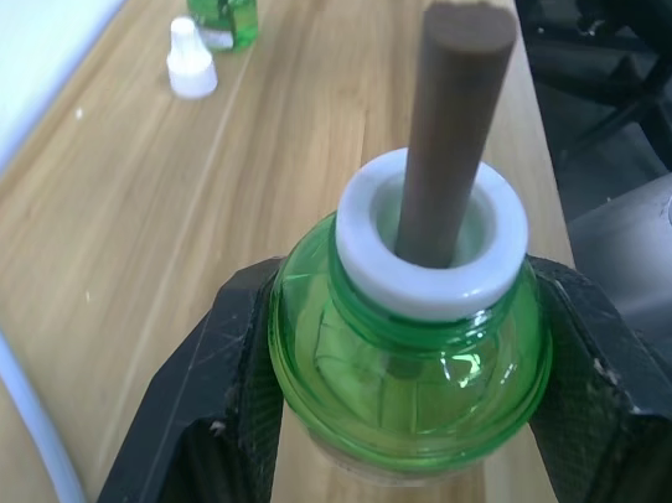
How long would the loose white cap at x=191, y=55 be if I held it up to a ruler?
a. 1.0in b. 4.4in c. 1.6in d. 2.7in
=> c. 1.6in
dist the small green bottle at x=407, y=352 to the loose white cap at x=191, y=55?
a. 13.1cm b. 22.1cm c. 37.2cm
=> b. 22.1cm
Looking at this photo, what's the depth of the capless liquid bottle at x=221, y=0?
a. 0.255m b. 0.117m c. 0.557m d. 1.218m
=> a. 0.255m
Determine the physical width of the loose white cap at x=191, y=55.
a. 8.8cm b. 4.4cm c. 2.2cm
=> c. 2.2cm
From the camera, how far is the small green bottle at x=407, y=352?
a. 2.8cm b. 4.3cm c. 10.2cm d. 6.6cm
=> d. 6.6cm
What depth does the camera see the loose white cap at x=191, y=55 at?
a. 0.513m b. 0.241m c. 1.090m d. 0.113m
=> b. 0.241m
